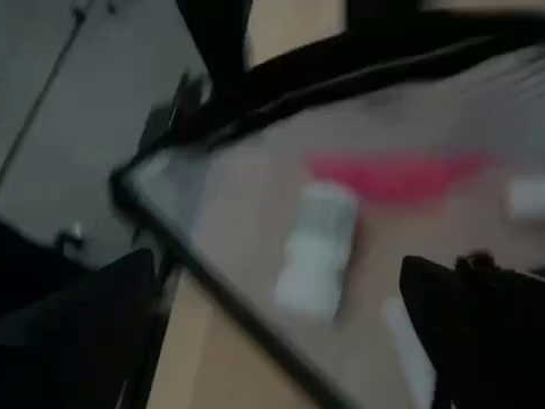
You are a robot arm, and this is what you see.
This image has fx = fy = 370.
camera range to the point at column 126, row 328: 3 inches.
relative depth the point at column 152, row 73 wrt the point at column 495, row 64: 57 inches.
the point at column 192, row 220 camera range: 11 inches.
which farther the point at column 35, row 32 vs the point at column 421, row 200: The point at column 35, row 32.
